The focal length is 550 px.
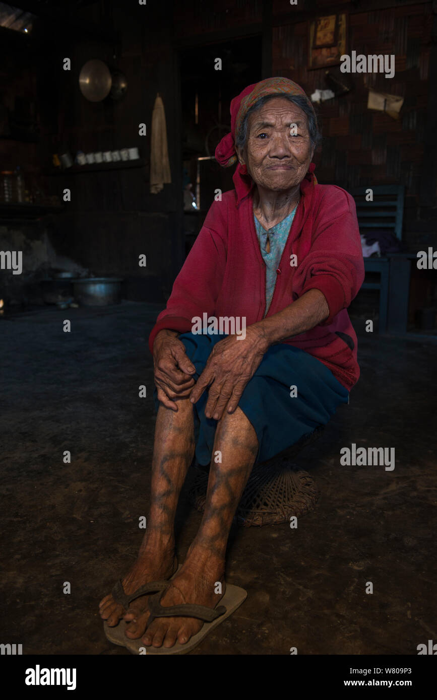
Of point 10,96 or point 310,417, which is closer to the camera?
point 310,417

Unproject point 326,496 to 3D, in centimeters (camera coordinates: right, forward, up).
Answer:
(45, 225, -61)

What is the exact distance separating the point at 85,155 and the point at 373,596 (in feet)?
26.6

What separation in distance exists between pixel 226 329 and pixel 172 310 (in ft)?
0.71

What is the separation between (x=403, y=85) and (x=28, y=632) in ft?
20.6

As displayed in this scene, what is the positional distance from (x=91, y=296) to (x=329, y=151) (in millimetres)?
3713

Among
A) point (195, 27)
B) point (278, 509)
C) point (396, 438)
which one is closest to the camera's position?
point (278, 509)

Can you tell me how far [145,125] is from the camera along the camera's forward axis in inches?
307

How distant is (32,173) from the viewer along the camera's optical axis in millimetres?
8789

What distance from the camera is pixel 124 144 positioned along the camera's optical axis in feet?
26.4

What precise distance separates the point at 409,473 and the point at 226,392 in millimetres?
1293

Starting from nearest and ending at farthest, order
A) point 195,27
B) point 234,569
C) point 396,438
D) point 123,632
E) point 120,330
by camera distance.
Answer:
point 123,632 → point 234,569 → point 396,438 → point 120,330 → point 195,27

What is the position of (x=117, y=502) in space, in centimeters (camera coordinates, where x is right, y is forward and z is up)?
(-41, 221, -62)

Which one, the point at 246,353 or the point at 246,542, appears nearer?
the point at 246,353

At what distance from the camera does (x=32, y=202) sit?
8.20 m

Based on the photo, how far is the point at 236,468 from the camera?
158 centimetres

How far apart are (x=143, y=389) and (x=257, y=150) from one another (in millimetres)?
2076

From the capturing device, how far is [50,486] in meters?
2.35

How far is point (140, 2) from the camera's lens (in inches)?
300

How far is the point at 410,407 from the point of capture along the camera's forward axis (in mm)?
3387

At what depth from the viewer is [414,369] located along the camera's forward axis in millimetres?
4309

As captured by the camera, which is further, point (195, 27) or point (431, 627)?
point (195, 27)

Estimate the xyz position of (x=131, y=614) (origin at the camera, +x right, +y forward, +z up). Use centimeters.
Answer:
(-24, 148, -72)
